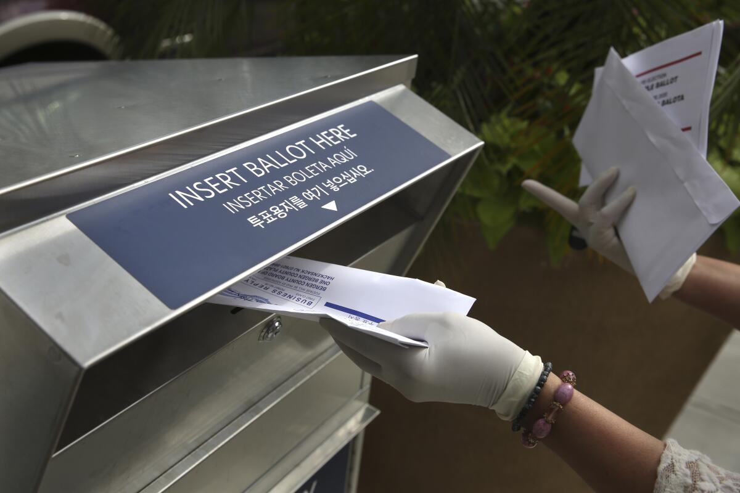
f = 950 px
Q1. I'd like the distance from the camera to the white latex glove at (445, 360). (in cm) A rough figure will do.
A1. 68cm

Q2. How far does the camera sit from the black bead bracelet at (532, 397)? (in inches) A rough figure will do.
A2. 29in

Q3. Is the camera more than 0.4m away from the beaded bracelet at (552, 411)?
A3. yes

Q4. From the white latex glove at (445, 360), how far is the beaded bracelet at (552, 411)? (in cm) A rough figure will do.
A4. 11cm

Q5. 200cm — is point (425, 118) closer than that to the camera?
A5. yes

